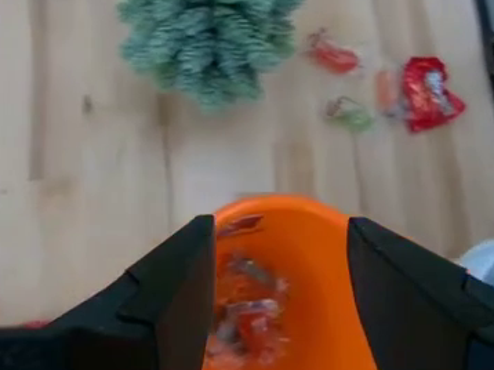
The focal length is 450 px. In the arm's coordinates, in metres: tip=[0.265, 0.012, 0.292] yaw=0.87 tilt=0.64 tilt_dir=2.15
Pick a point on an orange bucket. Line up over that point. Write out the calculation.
Orange bucket: pixel (283, 229)
Where the gripper would land: (183, 266)
Error right in the picture ≈ 0.067 m
Error up in the picture ≈ 0.026 m
Picture right, in the arm's axes = (cos(yaw), sin(yaw)) = (cos(0.87), sin(0.87)) = (0.645, 0.764)
Picture up, in the arm's axes = (-sin(yaw), cos(yaw)) = (-0.764, 0.645)
Move = error right * picture right + error up * picture up = 0.067 * (0.645, 0.764) + 0.026 * (-0.764, 0.645) = (0.023, 0.068) m
Target = tip + move = (0.265, 0.012) + (0.023, 0.068) = (0.288, 0.080) m
Length of the move = sqrt(0.023^2 + 0.068^2) = 0.072 m
Already lined up (within 0.02 m)? 0.072 >= 0.02, so no
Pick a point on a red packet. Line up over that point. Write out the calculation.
Red packet: pixel (436, 105)
Where the gripper would land: (183, 266)
Error right in the picture ≈ 0.260 m
Error up in the picture ≈ 0.167 m
Picture right, in the arm's axes = (cos(yaw), sin(yaw)) = (cos(0.87), sin(0.87)) = (0.645, 0.764)
Picture up, in the arm's axes = (-sin(yaw), cos(yaw)) = (-0.764, 0.645)
Move = error right * picture right + error up * picture up = 0.260 * (0.645, 0.764) + 0.167 * (-0.764, 0.645) = (0.040, 0.306) m
Target = tip + move = (0.265, 0.012) + (0.040, 0.306) = (0.305, 0.318) m
Length of the move = sqrt(0.040^2 + 0.306^2) = 0.309 m
Already lined up (within 0.02 m)? 0.309 >= 0.02, so no
